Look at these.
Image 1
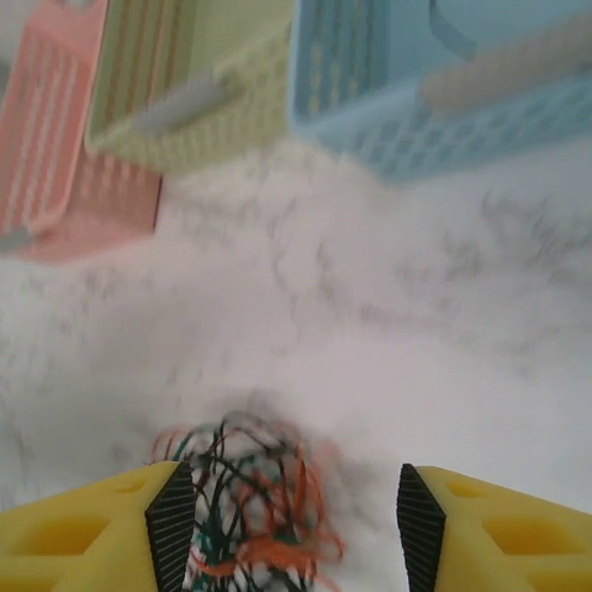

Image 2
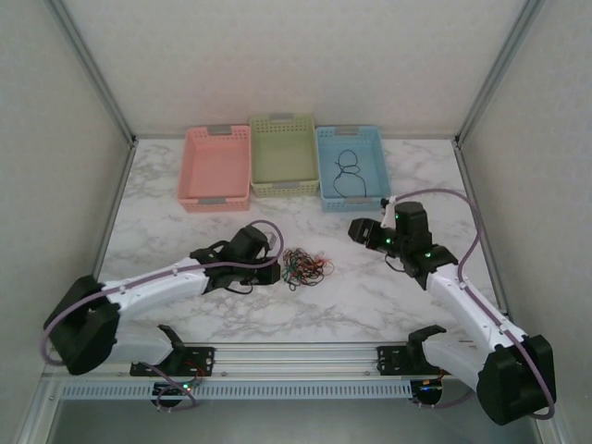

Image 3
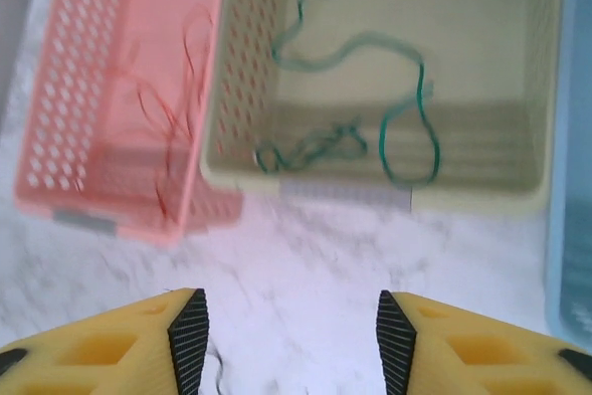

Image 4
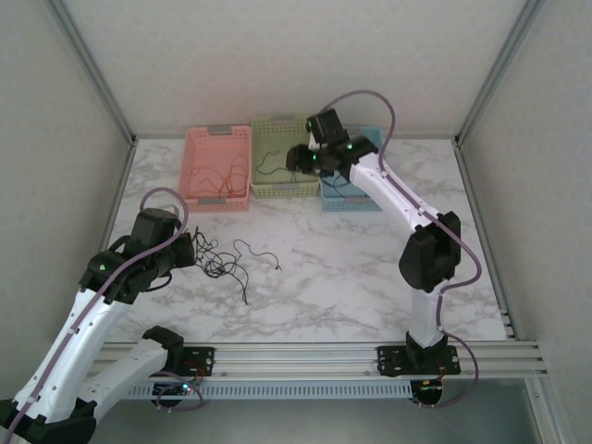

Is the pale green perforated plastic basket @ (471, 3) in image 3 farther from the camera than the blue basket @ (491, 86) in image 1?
Yes.
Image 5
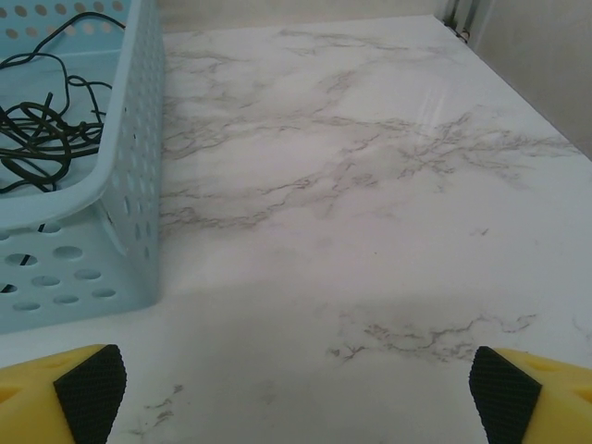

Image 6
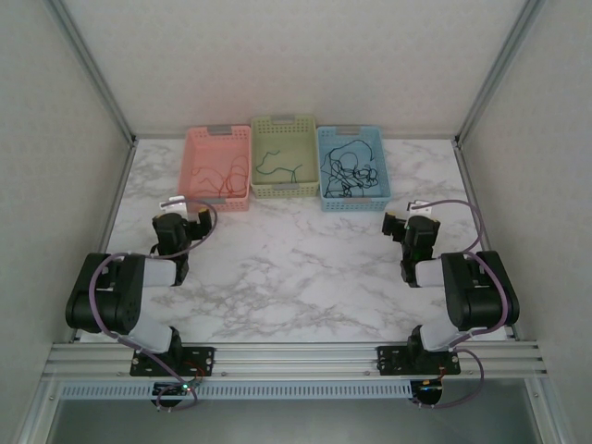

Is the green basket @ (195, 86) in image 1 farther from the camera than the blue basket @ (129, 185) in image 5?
Yes.
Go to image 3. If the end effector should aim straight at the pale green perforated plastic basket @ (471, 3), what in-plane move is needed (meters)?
0.130 metres right and 0.048 metres up.
